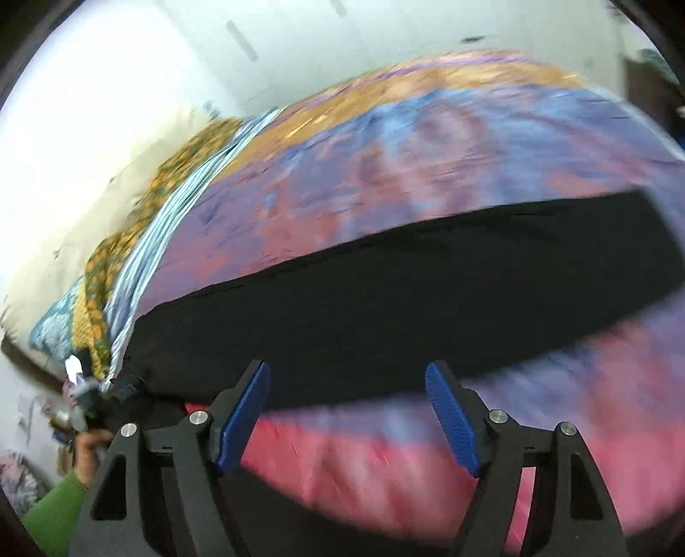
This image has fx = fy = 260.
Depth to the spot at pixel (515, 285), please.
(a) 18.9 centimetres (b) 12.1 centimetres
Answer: a
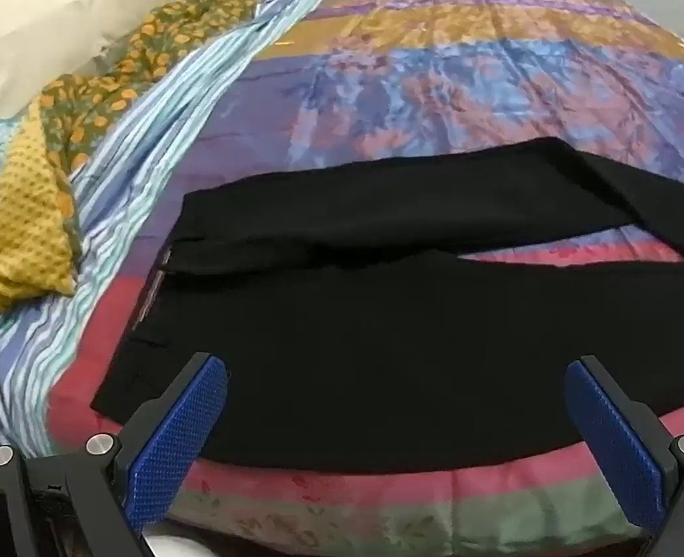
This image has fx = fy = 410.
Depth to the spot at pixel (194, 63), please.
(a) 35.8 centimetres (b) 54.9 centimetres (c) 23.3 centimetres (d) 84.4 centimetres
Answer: d
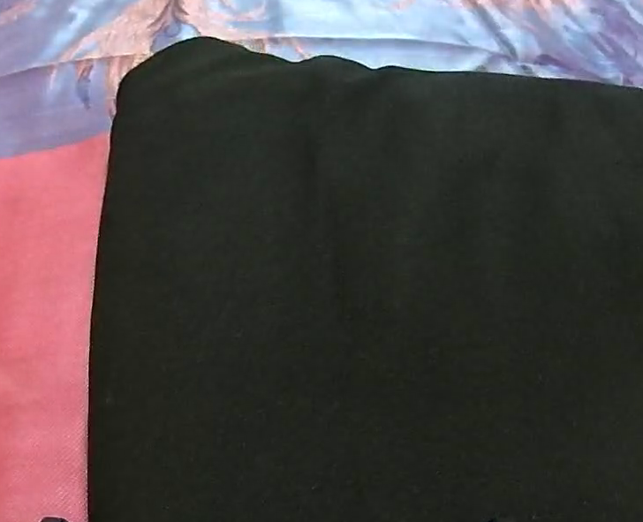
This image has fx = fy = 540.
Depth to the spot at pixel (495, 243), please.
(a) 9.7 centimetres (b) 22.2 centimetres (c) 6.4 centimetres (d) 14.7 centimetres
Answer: d
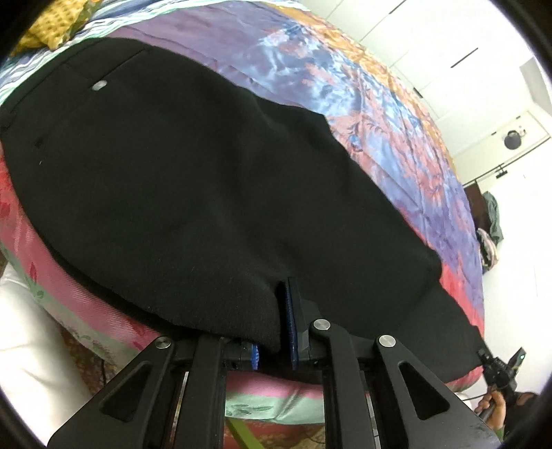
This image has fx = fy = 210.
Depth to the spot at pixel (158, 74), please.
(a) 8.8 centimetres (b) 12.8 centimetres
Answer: b
